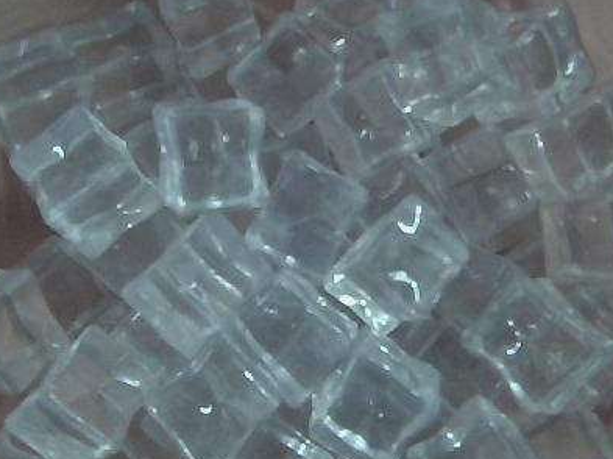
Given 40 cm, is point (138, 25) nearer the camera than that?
yes
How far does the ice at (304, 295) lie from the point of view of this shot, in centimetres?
16.2 cm
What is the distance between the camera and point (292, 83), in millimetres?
168 mm
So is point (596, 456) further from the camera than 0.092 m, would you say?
yes
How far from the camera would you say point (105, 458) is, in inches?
6.6 in
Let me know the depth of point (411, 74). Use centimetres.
16.5 cm
